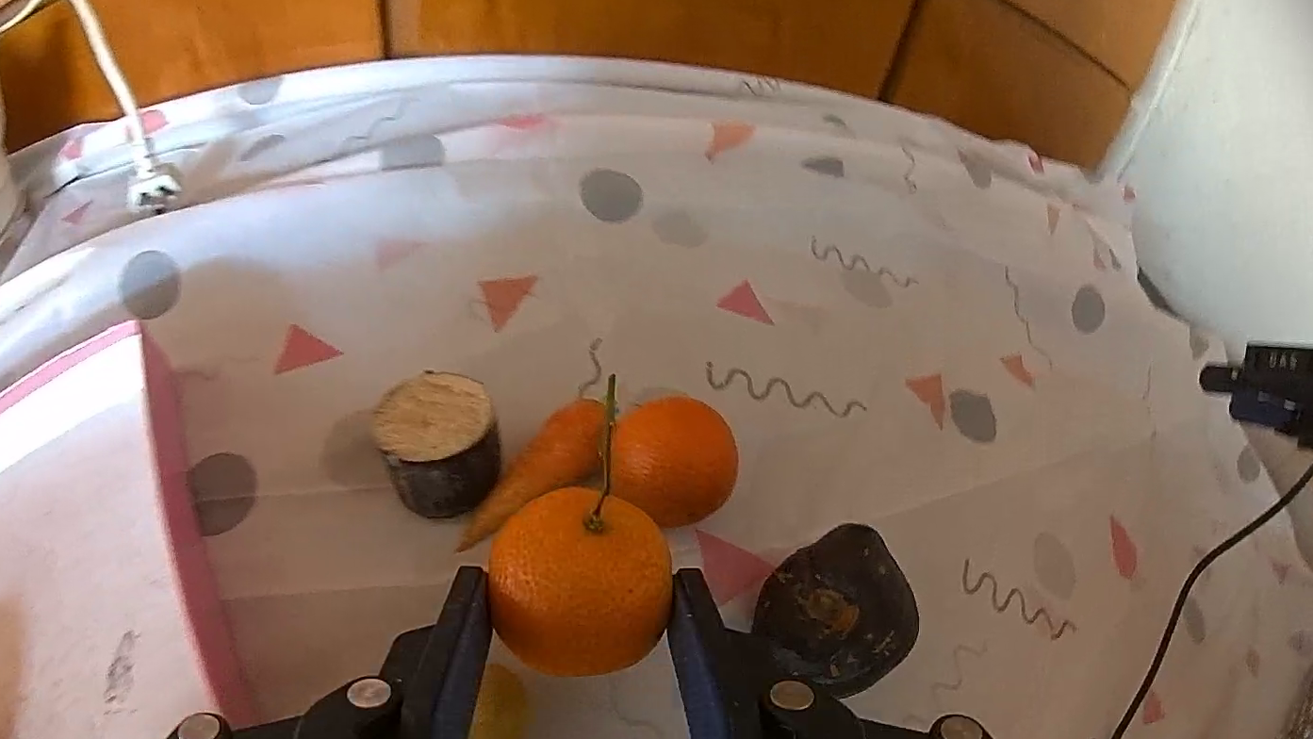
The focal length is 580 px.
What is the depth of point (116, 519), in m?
0.15
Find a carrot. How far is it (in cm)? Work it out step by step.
Location: (540, 468)
Edge pixels: (496, 532), (604, 407)
Span in pixels = √((604 - 496)² + (532 - 407)²) = 165 px
True span ≈ 5.1 cm
Depth = focal length · true span / span in pixels = 580 · 5.1 / 165 = 17.9 cm
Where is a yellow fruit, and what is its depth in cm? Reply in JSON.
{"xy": [498, 731], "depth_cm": 12.2}
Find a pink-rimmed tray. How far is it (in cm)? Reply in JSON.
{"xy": [177, 491], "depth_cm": 14.5}
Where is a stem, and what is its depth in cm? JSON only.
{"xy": [607, 452], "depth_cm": 16.6}
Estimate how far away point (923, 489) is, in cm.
19.8
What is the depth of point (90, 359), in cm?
15.7
